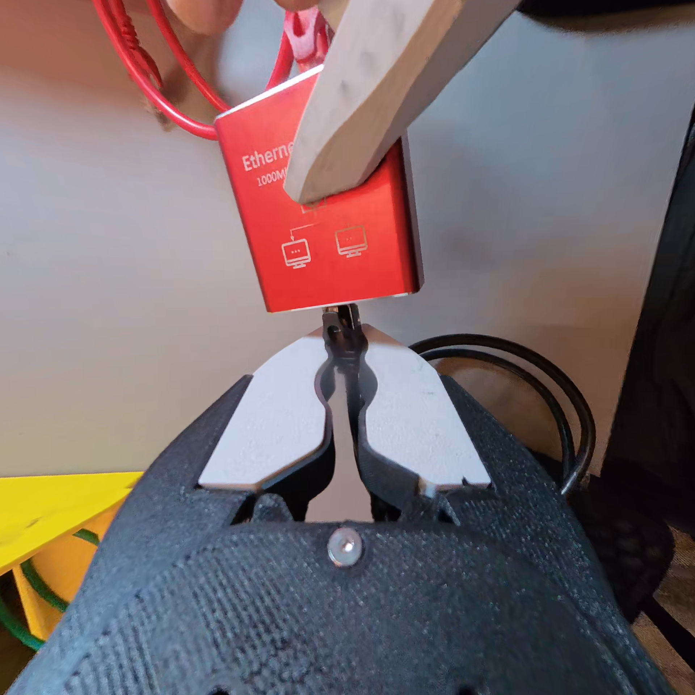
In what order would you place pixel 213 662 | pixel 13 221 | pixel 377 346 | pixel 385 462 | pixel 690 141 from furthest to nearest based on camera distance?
pixel 13 221 > pixel 690 141 > pixel 377 346 > pixel 385 462 > pixel 213 662

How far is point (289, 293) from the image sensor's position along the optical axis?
0.101m

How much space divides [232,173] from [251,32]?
15.4 cm

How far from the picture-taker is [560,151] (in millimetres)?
174

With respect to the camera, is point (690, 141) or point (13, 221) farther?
point (13, 221)

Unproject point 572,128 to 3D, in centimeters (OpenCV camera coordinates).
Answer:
(13.2, -12.9, 17.1)

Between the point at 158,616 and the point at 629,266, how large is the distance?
26.3cm

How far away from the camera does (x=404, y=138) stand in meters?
0.084

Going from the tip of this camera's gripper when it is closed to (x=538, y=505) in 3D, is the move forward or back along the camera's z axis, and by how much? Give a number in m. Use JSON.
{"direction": "back", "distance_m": 0.084}

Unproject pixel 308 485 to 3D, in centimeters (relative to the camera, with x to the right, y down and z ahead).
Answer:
(-1.0, 3.4, 7.2)

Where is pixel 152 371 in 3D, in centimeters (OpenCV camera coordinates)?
(-14.3, 1.7, 21.4)

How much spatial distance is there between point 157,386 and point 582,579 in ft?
0.808

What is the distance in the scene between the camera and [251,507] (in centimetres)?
6.1

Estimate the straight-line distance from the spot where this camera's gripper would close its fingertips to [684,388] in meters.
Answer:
0.203

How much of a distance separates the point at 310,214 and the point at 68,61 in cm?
23.0

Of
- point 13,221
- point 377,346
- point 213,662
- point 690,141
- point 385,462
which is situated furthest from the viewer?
point 13,221

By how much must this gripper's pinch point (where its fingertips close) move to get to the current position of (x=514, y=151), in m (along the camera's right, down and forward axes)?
(0.101, -0.109, 0.031)

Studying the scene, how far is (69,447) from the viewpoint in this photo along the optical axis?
0.229 meters

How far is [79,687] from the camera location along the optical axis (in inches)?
1.43

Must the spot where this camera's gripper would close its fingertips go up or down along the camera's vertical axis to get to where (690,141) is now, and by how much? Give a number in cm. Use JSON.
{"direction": "up", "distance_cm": 11.1}

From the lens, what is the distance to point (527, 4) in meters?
0.160

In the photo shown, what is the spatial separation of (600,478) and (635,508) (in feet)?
0.079

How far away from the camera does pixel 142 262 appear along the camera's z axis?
20.1cm

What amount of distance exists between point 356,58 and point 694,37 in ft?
0.807

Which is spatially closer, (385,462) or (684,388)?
(385,462)

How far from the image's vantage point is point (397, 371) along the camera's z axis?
9.7 cm

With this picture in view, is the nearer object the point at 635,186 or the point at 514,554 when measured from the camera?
the point at 514,554
